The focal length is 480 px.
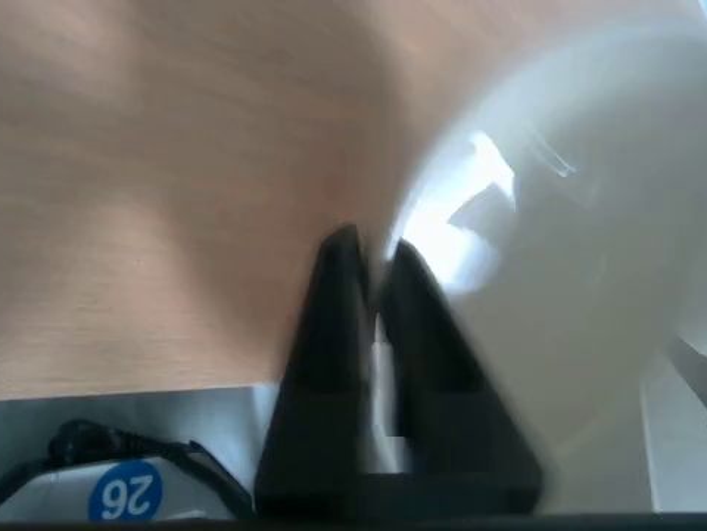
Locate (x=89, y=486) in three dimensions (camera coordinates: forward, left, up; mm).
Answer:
(576, 331, -276)

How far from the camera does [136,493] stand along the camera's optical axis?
61.2 centimetres

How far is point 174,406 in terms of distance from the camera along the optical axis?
2.961ft

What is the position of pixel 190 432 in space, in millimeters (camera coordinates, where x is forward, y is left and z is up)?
(919, 319, -328)

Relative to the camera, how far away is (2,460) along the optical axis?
0.700 m

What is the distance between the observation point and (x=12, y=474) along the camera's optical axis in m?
0.559

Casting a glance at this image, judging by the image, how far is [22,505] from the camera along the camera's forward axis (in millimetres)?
529

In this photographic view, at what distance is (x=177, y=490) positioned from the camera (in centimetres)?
65.3

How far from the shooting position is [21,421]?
0.719 meters

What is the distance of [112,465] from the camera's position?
23.58 inches

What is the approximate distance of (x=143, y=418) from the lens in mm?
848

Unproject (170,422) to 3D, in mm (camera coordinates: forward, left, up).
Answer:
(895, 351, -300)

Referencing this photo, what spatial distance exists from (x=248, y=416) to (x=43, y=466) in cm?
48.4
